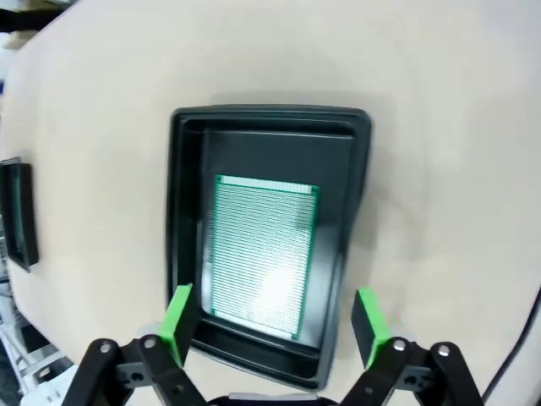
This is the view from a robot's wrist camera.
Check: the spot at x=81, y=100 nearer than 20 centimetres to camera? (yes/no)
No
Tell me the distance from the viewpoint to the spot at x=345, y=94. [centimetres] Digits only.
18.2
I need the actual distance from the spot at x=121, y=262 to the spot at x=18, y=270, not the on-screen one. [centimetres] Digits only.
43.3
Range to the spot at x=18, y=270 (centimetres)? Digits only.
48.3
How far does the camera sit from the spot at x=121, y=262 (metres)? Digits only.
0.297
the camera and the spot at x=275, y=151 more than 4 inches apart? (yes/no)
Yes
